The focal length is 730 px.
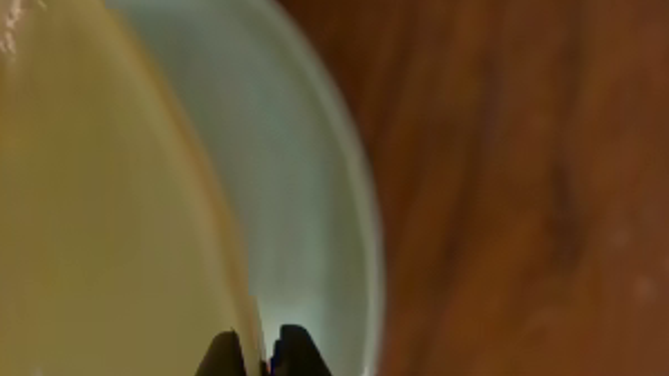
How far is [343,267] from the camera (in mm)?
174

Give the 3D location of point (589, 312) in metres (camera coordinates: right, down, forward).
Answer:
(0.055, 0.027, 0.171)

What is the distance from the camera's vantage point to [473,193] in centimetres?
17.4

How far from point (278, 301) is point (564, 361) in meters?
0.065

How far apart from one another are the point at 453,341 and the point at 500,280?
1.8 centimetres

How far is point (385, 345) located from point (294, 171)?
1.81 inches

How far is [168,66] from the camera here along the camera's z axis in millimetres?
175

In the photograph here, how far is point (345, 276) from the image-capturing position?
0.174 metres

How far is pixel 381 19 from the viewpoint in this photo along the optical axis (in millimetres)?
177

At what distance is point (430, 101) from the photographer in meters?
0.175

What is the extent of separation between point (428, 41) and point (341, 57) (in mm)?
21

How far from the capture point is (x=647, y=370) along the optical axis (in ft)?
0.557

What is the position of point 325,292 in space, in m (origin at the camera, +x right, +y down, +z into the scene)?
(-0.003, 0.024, 0.175)

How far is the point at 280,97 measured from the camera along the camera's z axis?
17.4 cm

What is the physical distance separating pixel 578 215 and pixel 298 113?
0.067 metres

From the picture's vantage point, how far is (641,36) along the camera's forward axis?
0.170 metres

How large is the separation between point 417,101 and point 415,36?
0.016 meters

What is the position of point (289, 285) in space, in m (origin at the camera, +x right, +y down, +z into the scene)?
(-0.011, 0.023, 0.176)
